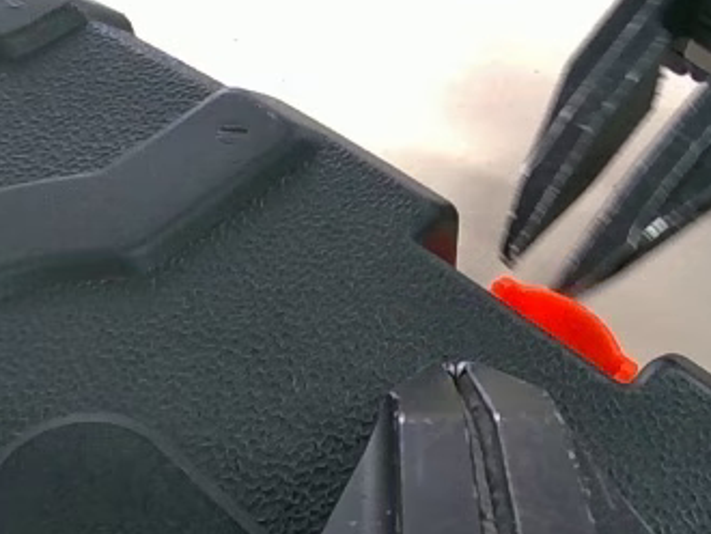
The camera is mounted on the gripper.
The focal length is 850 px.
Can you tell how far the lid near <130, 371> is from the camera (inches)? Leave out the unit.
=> 4.2
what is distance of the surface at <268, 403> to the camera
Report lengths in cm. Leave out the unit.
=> 10.5
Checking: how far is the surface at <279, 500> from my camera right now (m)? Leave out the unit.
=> 0.092
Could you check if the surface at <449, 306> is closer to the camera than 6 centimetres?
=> no
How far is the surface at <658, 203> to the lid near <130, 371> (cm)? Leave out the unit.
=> 9.7
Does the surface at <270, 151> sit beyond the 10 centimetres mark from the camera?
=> yes
